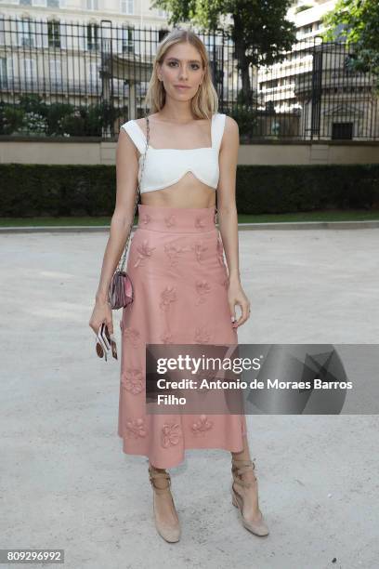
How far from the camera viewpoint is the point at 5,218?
1496 cm

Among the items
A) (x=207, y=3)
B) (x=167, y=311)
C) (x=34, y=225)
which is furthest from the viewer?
(x=207, y=3)

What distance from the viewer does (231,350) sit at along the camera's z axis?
2.69 meters

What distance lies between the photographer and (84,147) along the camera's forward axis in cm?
1633

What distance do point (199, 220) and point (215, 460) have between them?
1.46m

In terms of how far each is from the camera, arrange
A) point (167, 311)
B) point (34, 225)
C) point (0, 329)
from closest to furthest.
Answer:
1. point (167, 311)
2. point (0, 329)
3. point (34, 225)

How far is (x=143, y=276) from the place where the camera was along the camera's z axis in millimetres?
2572

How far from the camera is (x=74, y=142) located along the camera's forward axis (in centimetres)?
1623

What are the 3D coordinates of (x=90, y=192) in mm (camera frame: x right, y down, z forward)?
(-2536, -2346, 15289)

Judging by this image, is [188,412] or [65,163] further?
[65,163]

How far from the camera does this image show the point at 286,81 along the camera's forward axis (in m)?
22.1

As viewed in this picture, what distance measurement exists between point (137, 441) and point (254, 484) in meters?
0.58

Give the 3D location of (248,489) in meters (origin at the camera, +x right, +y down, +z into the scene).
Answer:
(0.27, 0.94, 2.74)

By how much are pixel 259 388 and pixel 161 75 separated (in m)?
2.58

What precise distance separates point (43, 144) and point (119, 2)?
68899mm

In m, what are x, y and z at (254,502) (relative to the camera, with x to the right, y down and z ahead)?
(0.30, 0.99, 2.71)

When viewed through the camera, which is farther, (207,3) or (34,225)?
(207,3)

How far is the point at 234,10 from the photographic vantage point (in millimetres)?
30703

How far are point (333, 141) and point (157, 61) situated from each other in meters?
16.4

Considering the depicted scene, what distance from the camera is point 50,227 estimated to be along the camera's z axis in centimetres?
1286

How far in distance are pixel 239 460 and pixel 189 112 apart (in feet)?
5.24

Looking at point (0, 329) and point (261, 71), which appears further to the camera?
point (261, 71)

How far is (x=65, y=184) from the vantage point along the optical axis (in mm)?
15109
